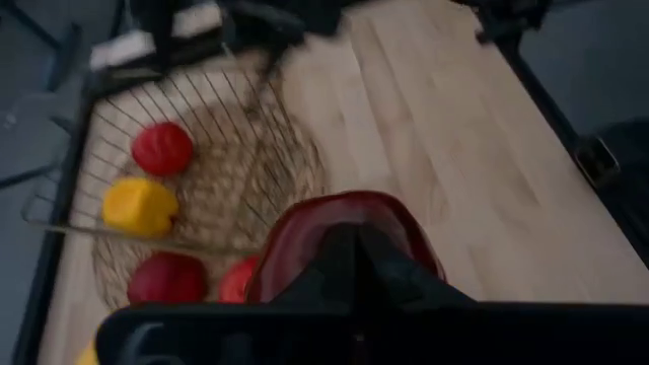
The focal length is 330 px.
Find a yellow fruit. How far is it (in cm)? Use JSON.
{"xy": [140, 203], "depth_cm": 40.3}
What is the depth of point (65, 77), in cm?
232.0
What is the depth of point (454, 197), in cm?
39.3
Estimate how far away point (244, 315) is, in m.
0.035
